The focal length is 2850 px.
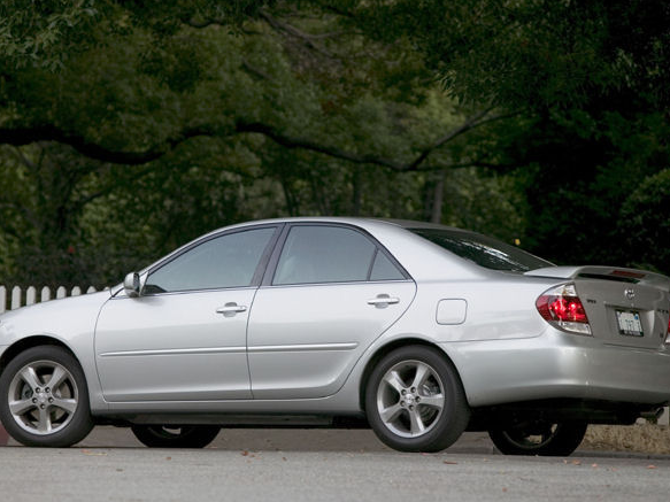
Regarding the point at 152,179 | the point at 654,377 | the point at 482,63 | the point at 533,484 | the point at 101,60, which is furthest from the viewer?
the point at 152,179

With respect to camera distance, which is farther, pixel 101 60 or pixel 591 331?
pixel 101 60

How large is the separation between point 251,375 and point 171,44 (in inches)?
1063

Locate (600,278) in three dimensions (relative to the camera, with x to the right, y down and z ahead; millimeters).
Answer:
(1647, 171, 17736)

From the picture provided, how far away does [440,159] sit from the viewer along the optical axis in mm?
71995

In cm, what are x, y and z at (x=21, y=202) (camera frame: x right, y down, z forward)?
(-841, -129, 7639)

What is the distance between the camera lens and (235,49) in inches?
2118

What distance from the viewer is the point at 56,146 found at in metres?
71.5

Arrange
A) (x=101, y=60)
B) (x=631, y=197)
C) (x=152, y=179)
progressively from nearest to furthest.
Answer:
(x=631, y=197), (x=101, y=60), (x=152, y=179)

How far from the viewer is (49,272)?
44.9 m

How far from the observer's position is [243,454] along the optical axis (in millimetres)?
18534

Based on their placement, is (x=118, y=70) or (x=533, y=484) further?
(x=118, y=70)

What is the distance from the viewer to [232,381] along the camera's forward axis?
751 inches

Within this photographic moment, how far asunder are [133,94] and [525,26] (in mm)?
19739

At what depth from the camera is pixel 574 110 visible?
4282 cm

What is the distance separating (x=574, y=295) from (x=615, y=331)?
0.52 m

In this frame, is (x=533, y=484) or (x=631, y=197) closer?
(x=533, y=484)

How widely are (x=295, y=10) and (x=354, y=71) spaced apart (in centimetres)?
162

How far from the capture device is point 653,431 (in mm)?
26079

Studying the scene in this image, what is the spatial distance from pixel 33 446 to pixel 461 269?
12.6 ft

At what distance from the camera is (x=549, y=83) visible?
99.9 feet

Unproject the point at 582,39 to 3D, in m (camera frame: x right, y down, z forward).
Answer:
(2.56, -2.19, 29.61)

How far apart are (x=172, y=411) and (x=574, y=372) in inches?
146
